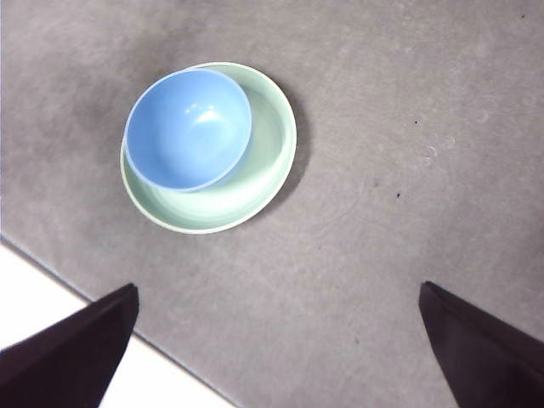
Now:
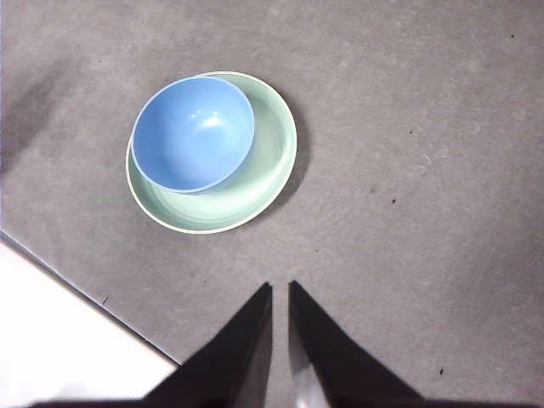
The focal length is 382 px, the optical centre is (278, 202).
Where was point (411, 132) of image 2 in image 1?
[416, 122]
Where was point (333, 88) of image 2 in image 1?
[334, 77]
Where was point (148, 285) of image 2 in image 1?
[148, 285]
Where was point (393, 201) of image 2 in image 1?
[398, 195]
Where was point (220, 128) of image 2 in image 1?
[216, 123]
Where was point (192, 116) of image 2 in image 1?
[187, 111]
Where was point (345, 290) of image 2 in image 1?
[349, 288]
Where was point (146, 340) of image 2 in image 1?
[148, 341]
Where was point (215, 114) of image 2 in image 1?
[211, 108]
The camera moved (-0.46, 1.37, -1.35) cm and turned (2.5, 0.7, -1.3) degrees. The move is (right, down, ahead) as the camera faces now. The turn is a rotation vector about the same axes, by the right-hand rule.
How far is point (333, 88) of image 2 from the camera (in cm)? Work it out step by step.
Match in image 1: (334, 77)
Lens distortion: small
With the camera's turn undone = (334, 77) rotated by (-2.5, -0.7, 1.3) degrees = (331, 97)
Shift in y = 97 - 88 = 9 px, too small to triangulate
Estimated depth ≈ 46.0 cm
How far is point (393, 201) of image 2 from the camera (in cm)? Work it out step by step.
Match in image 1: (398, 195)
Lens distortion: small
With the camera's turn undone = (398, 195) rotated by (-2.5, -0.7, 1.3) degrees = (393, 214)
Shift in y = 214 - 201 = 13 px
Pixels from centre = 214 - 202 = 12 px
Depth = (focal length × move down - pixels from centre × move ahead) / shift = (382 × 1.37 - 12 × (-1.35)) / 13 = (523.34 - (-16.2)) / 13 = 539.54 / 13 = 41.5 cm
